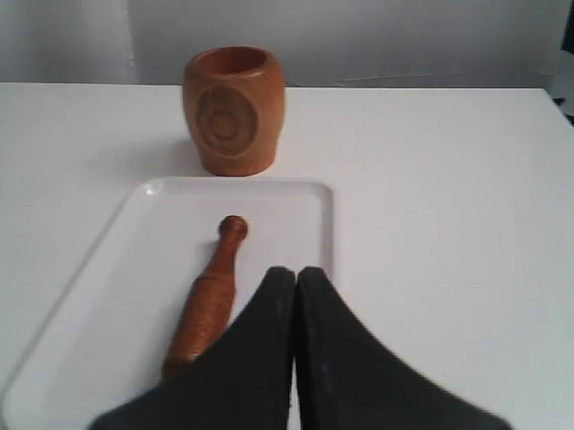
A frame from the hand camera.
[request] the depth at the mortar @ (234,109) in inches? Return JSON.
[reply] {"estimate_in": 18.8}
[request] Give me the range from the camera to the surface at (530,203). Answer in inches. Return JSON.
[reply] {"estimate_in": 19.2}
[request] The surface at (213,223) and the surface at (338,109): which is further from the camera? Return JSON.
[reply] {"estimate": "surface at (338,109)"}
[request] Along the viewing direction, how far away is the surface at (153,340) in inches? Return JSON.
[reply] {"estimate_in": 14.0}
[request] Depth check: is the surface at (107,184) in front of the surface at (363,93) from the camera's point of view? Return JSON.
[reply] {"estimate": true}
